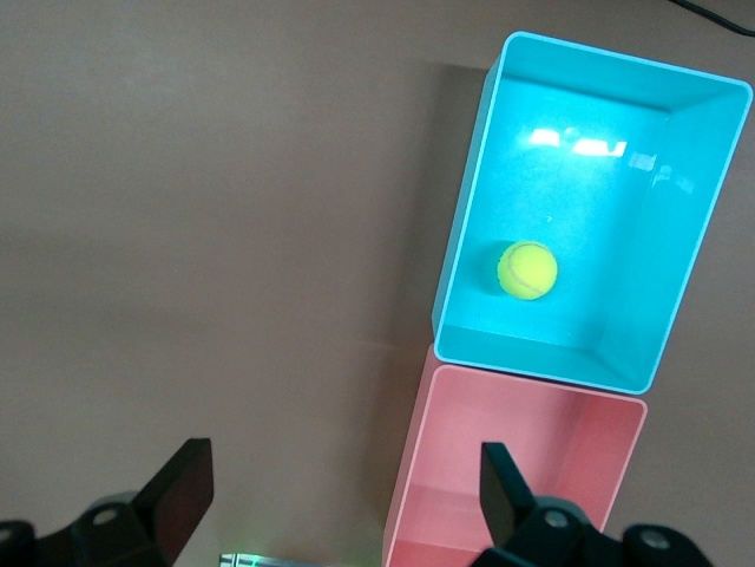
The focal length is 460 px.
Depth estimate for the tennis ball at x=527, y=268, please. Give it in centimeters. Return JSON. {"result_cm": 49.4}
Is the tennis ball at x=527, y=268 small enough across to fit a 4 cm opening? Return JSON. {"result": false}
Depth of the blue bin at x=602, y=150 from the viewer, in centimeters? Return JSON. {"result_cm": 52.8}
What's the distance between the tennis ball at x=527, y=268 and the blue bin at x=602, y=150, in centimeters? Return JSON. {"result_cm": 17.4}
